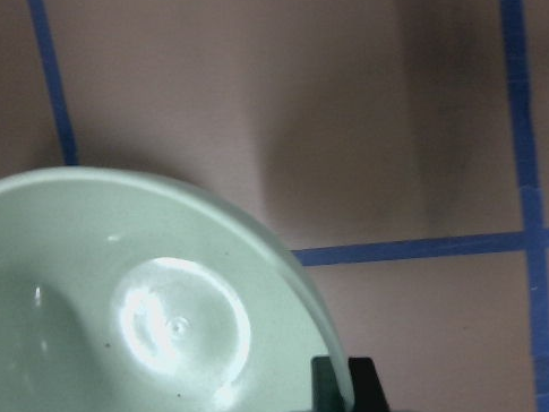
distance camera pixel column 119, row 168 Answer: 301 millimeters
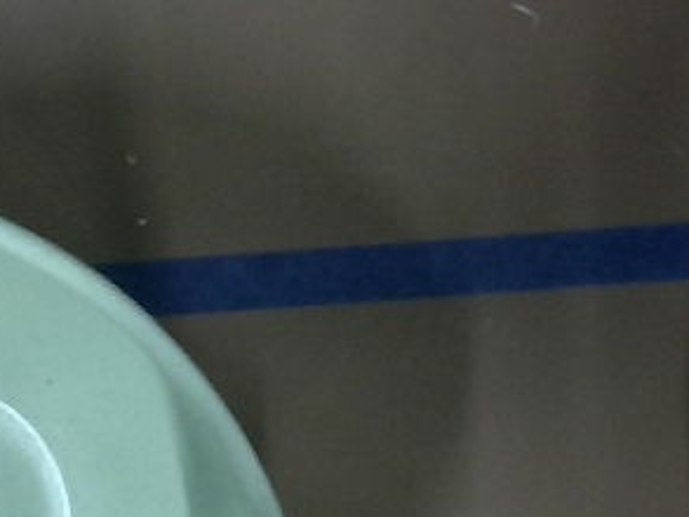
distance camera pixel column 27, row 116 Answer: 180 millimeters
